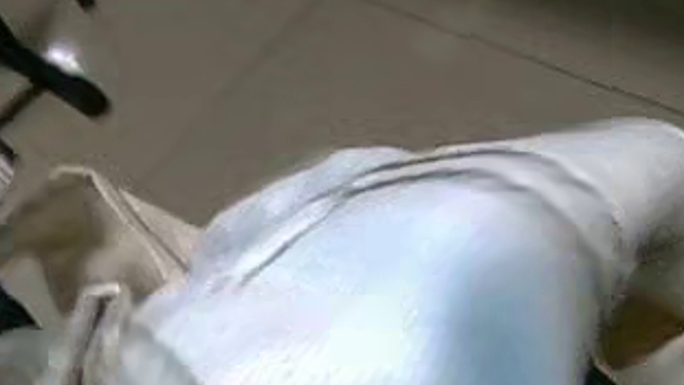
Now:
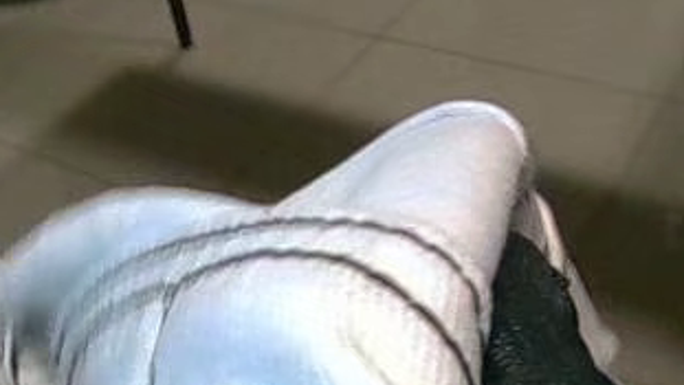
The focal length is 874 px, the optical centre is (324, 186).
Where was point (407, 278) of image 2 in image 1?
moved
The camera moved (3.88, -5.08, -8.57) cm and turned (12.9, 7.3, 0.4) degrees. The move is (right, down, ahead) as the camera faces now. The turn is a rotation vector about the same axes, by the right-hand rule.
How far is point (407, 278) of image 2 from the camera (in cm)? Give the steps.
In image 1: it moved, so can't triangulate
Depth ≈ 6.4 cm
